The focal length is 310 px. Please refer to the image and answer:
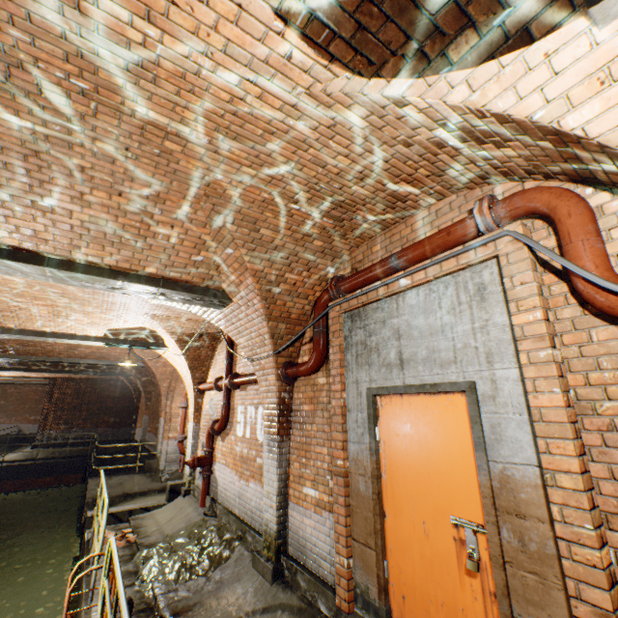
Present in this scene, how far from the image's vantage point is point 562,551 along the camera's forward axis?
6.13 feet

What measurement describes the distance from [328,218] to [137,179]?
1963 millimetres

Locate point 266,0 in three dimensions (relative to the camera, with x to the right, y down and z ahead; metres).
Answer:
(-0.21, -1.53, 1.53)

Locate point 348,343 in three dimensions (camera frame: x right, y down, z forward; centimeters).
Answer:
(50, 44, 394)

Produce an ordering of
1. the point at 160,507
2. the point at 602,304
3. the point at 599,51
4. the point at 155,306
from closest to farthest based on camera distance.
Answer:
the point at 599,51 < the point at 602,304 < the point at 155,306 < the point at 160,507

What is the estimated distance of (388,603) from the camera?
290 cm

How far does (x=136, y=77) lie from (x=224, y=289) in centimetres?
301

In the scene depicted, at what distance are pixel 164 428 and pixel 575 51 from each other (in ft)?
47.0

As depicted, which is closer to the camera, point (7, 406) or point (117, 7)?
point (117, 7)

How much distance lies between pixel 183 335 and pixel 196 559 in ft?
15.8

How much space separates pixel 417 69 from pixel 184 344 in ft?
26.2

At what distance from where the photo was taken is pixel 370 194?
315 centimetres

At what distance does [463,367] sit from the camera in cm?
264

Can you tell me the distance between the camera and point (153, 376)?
1312 cm

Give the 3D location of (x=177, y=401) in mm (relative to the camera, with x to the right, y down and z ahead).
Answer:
(-5325, 3726, 12484)

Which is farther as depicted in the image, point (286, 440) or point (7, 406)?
point (7, 406)

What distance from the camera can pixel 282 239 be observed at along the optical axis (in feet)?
12.6

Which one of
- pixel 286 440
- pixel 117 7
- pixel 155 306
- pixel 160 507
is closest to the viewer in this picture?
pixel 117 7

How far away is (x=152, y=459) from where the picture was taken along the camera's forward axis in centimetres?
1212

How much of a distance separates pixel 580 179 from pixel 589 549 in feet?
7.64

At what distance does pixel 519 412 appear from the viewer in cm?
224

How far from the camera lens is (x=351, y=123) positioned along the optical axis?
227 centimetres

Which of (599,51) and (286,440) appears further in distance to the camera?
(286,440)
